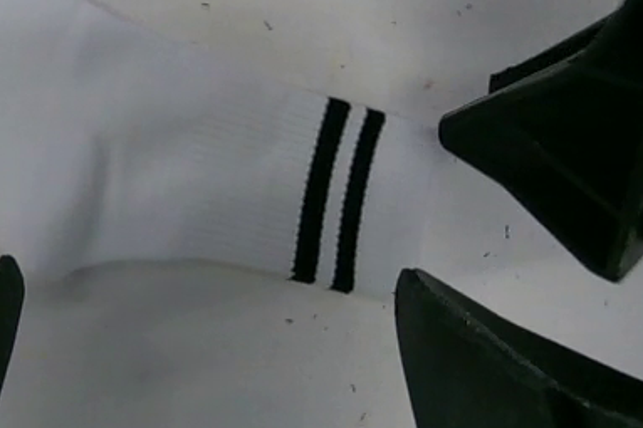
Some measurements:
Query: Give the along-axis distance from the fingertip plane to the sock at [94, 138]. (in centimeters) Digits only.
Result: 8
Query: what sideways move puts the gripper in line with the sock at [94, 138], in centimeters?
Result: left: 4
